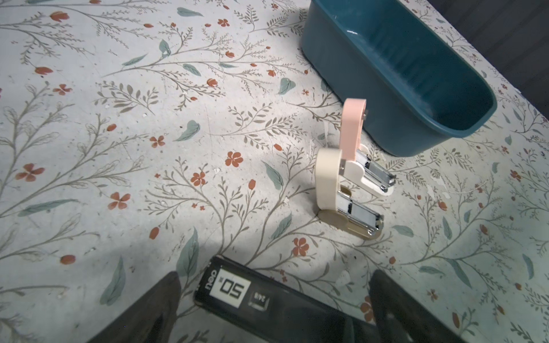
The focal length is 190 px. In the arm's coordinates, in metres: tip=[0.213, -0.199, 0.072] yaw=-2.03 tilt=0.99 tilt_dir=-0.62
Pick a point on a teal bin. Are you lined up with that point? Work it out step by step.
Teal bin: at (422, 95)
Going straight down, the gripper lands at: (253, 283)
Error right in the picture ~ 0.248 m
Error up in the picture ~ 0.236 m
Picture right, in the arm's axes = (cos(yaw), sin(yaw)) = (cos(-2.03), sin(-2.03)) = (-0.443, -0.896)
Picture up, in the arm's axes = (-sin(yaw), cos(yaw)) = (0.896, -0.443)
Move = error right * picture right + error up * picture up = 0.248 * (-0.443, -0.896) + 0.236 * (0.896, -0.443) = (0.102, -0.327) m
Goal = tip + move = (0.213, -0.199) + (0.102, -0.327) = (0.315, -0.526) m
Length of the move = sqrt(0.102**2 + (-0.327)**2) = 0.343 m
Lined up (within 0.02 m)? 0.343 >= 0.02, so no
